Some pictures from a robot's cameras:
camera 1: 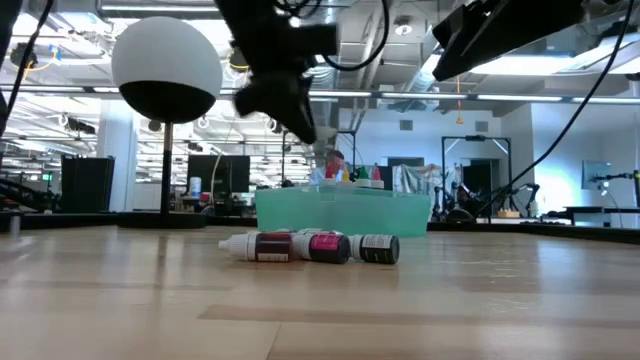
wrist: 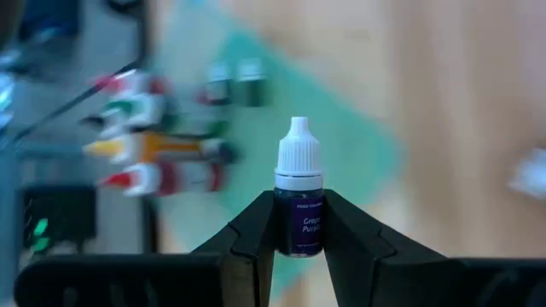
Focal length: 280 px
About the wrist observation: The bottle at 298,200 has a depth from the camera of 9.2 cm.
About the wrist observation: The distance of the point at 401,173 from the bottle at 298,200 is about 14.3 cm.
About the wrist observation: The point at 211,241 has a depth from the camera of 6.6 cm.
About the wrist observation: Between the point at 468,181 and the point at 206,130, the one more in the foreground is the point at 468,181.
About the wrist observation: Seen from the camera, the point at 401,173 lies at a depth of 20.5 cm.
